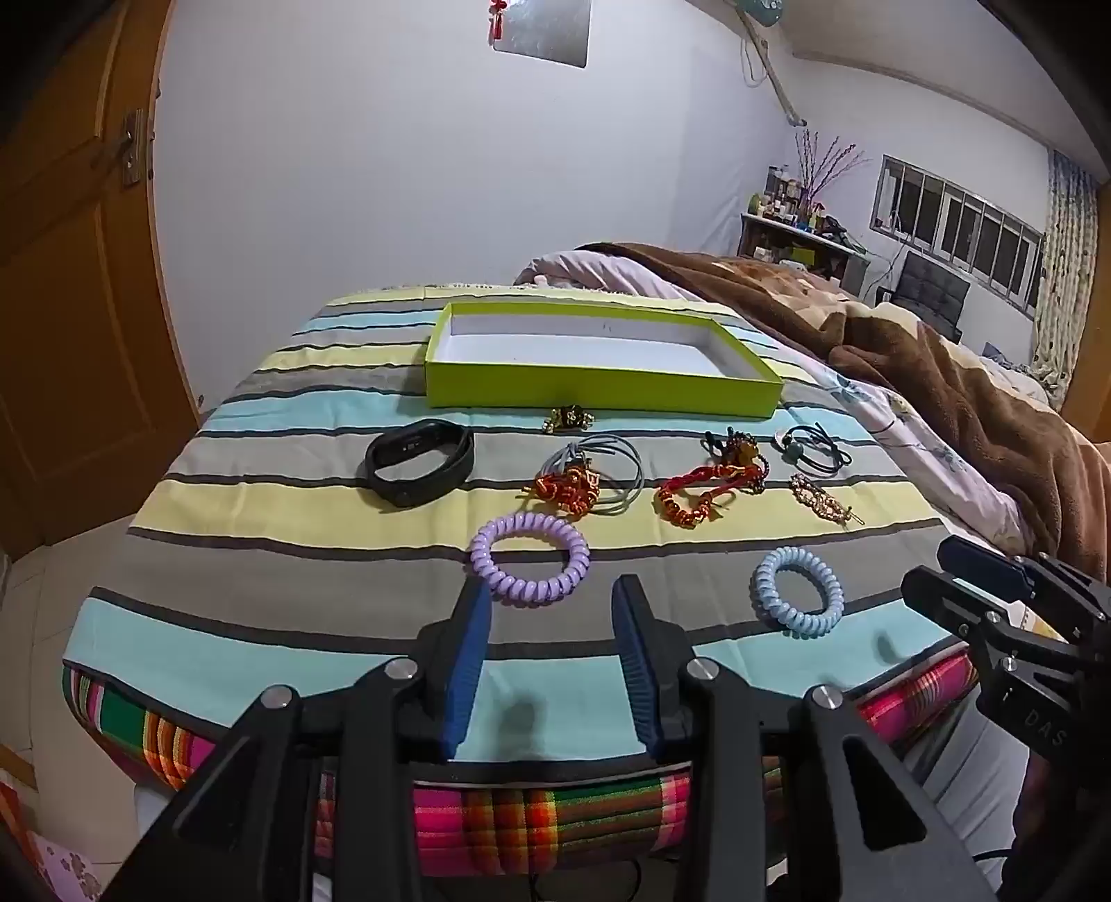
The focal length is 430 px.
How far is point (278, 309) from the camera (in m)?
1.055
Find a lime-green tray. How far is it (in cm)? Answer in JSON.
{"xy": [607, 349], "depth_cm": 39.2}
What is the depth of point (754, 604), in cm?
17.8
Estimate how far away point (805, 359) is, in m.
0.557
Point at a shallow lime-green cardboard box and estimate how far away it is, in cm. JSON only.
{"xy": [453, 383], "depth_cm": 27.8}
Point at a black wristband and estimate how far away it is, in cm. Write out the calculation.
Pixel: (407, 443)
Endpoints: (365, 480), (474, 445)
Span in pixels = √((474 - 365)² + (480 - 445)²) = 114 px
True span ≈ 6.5 cm
Distance = focal length × true span / span in pixels = 430 × 6.5 / 114 = 24.5 cm
